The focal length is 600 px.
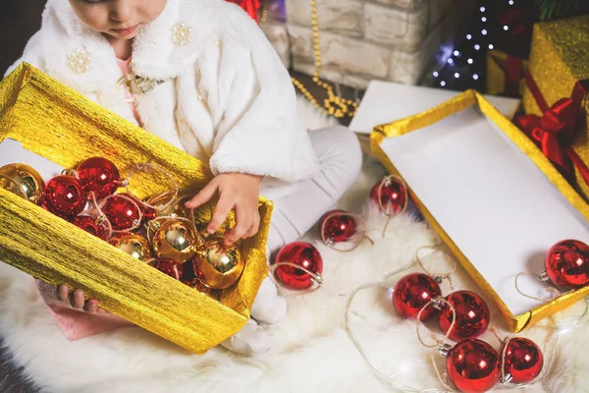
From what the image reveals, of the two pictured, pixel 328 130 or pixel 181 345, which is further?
pixel 328 130

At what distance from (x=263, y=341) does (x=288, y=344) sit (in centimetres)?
6

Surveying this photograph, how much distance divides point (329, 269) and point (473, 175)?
344mm

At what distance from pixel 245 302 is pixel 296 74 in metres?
0.85

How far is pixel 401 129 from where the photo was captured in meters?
1.23

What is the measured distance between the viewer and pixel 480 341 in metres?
0.90

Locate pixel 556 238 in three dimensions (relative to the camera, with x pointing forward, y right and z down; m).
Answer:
(1.06, 0.46, 0.07)

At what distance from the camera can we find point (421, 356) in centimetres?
97

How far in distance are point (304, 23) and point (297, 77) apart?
0.16m

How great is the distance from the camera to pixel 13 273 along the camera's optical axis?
3.55 feet

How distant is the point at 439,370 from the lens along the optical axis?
3.14ft

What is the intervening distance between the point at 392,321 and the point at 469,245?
0.66 feet

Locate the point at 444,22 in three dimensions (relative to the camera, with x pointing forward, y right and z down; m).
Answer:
(1.43, 0.36, -0.41)

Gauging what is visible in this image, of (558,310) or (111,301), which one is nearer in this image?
(111,301)

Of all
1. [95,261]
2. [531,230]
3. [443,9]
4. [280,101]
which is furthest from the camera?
[443,9]

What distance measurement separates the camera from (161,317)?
823 millimetres

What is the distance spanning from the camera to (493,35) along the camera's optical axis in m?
1.39

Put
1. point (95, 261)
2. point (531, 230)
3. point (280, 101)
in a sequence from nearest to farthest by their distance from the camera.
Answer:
1. point (95, 261)
2. point (280, 101)
3. point (531, 230)

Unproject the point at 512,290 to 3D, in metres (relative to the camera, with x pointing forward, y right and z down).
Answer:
(1.01, 0.37, 0.16)

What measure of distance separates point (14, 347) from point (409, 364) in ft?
2.14

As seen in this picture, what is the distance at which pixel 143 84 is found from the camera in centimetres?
91

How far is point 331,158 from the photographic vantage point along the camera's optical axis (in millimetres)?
1127

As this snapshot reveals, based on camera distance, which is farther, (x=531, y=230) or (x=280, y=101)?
(x=531, y=230)
